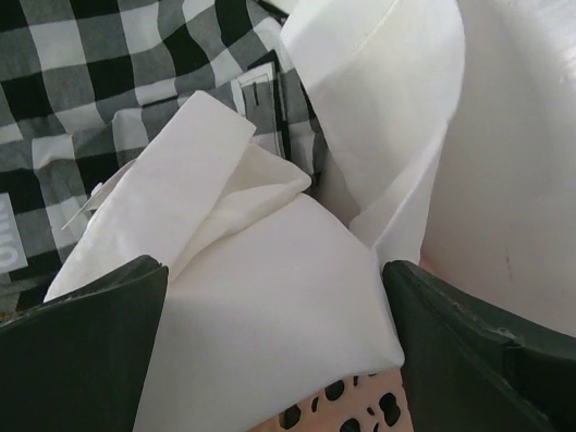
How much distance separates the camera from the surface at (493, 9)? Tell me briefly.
The estimated depth of the surface at (493, 9) from the camera is 175 mm.
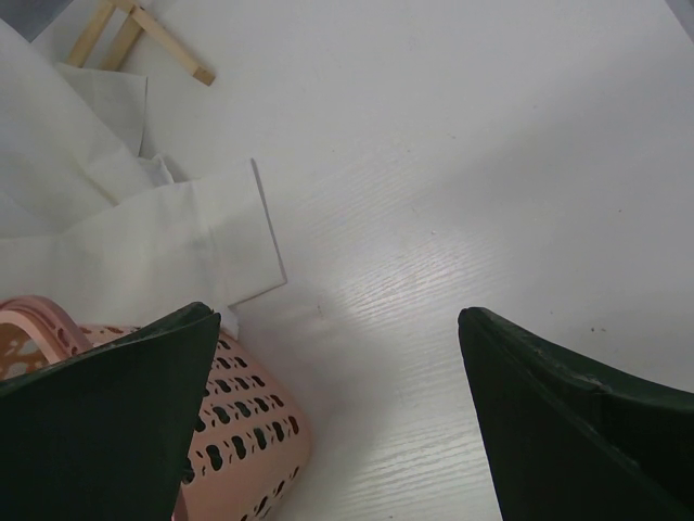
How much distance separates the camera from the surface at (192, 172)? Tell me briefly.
The estimated depth of the surface at (192, 172) from the camera is 419 mm.
